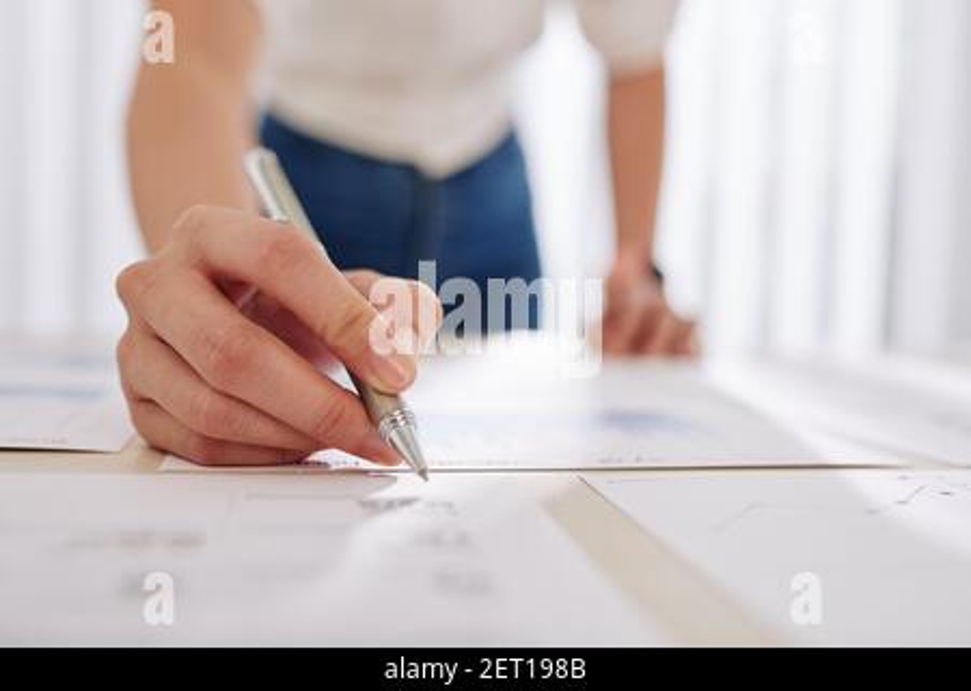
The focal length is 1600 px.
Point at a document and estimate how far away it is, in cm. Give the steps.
Position in the image: (585, 417)
Edges: (165, 463), (870, 456)
Size in the image = √((870 − 165)² + (463 − 456)²) = 705 px
Physical size ≈ 28.3 cm
Distance = focal length × physical size / size in the image = 1600 × 28.3 / 705 = 64.2 cm
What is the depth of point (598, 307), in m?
0.945
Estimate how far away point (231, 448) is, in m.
0.529
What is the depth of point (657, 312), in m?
0.910
